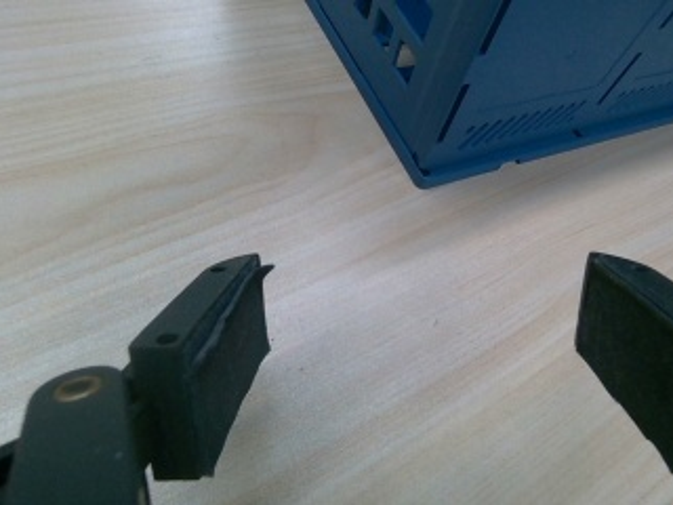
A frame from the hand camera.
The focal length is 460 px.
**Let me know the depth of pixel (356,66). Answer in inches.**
Somewhere near 7.6 in.

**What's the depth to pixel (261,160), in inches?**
About 6.6 in from the camera.

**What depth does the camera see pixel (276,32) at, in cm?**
The camera is 20.4 cm from pixel (276,32).

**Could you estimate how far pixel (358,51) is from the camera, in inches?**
Maybe 7.4 in.

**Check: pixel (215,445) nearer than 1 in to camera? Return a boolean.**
false

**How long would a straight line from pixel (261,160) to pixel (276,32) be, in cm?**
That's roughly 7.3 cm.

